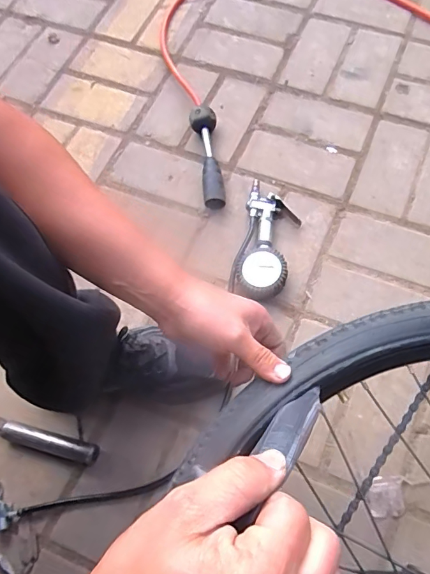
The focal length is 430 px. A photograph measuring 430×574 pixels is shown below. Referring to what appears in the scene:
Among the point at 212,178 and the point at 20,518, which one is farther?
the point at 212,178

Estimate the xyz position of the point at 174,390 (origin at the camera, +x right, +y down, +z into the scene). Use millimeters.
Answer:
(-48, 134, 565)

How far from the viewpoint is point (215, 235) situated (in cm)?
70.0

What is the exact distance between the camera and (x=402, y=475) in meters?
0.513

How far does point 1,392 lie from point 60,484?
159 millimetres

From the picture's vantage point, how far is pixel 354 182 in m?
0.697

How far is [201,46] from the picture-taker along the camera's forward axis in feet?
2.815

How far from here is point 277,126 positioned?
761mm

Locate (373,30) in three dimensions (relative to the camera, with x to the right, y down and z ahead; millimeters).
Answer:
(315, -502, 825)

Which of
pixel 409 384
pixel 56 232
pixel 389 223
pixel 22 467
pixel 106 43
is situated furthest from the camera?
pixel 106 43

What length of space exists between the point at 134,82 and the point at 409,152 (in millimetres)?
521

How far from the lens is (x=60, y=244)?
373mm

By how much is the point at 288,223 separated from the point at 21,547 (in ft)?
1.854

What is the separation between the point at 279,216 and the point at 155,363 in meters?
0.301

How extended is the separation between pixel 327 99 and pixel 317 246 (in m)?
0.301

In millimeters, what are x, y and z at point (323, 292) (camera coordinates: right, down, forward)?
(167, 8, 634)

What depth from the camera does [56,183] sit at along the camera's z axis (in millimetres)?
370

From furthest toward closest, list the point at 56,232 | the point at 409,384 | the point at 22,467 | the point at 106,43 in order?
the point at 106,43, the point at 22,467, the point at 409,384, the point at 56,232

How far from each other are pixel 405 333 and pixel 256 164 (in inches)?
18.09

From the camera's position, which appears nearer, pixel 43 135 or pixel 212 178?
pixel 43 135

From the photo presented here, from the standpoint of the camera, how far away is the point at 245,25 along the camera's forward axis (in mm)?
869

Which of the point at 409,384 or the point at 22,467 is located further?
the point at 22,467

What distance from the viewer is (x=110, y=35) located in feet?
2.957
